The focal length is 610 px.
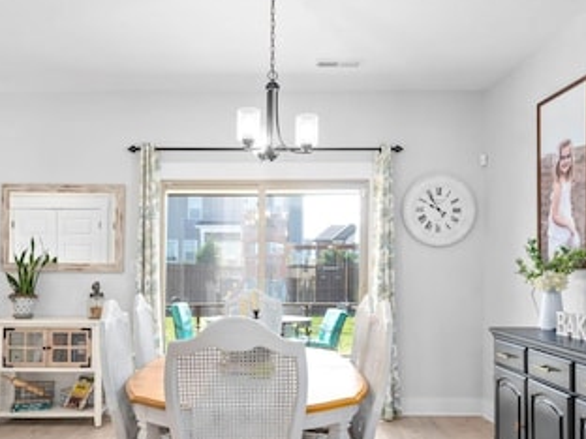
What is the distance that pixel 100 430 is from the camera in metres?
4.53

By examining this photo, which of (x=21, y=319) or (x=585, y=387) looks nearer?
(x=585, y=387)

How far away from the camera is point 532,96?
4330 millimetres

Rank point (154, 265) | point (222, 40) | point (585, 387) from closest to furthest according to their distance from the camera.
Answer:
1. point (585, 387)
2. point (222, 40)
3. point (154, 265)

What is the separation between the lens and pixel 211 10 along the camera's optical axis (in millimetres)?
3589

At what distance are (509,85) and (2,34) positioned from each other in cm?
363

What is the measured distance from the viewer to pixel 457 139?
526cm

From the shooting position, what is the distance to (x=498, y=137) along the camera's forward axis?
4929 mm

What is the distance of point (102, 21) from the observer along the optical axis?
3.76m

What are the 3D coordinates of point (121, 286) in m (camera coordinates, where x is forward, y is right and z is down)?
(5.12, -1.47, 0.57)

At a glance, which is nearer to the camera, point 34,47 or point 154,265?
point 34,47

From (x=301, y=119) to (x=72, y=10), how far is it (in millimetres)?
1604

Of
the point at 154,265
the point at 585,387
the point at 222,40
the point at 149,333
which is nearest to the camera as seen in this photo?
the point at 585,387

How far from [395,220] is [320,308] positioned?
3.29 ft

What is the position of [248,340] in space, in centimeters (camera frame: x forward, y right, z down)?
(174, -13, 35)

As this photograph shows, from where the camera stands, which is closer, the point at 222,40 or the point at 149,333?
the point at 149,333

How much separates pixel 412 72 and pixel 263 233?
1787 mm

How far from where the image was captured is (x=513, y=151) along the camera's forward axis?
464 cm

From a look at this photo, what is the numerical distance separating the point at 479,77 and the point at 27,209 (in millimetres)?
3904

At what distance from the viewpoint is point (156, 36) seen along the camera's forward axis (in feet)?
13.1

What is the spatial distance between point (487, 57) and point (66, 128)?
3461 mm

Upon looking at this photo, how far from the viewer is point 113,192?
5.18 m

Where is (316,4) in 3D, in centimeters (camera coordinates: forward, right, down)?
(352, 13, -122)
